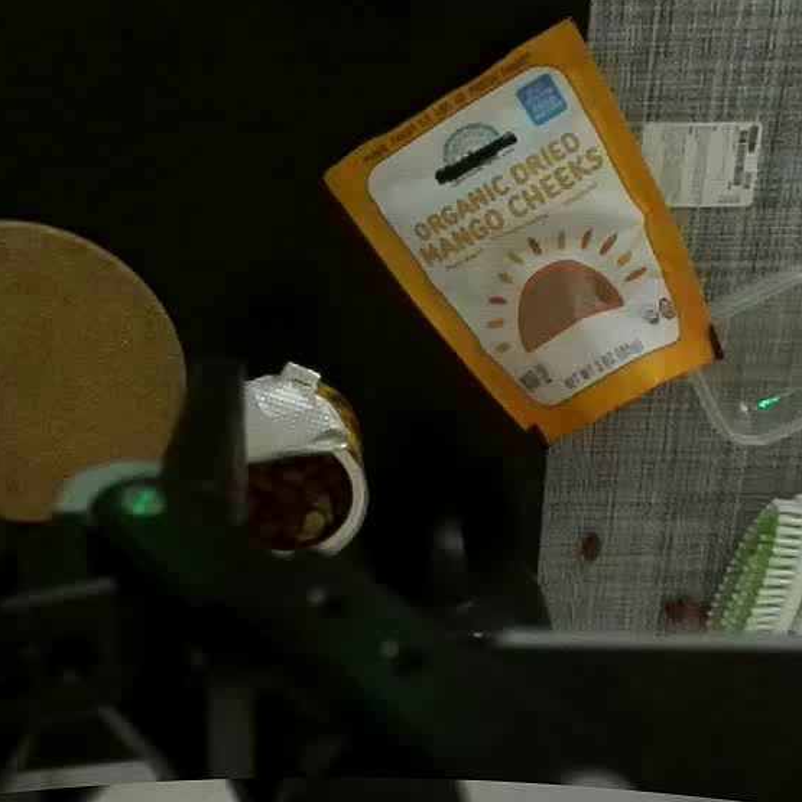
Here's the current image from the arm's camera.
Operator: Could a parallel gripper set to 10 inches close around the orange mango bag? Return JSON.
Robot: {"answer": true}
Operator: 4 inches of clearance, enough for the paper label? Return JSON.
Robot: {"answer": true}
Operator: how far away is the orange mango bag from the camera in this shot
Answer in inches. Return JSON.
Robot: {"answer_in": 21.2}
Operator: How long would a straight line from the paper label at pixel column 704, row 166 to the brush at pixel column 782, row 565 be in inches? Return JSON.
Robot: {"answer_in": 9.3}
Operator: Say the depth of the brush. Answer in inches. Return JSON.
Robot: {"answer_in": 23.7}
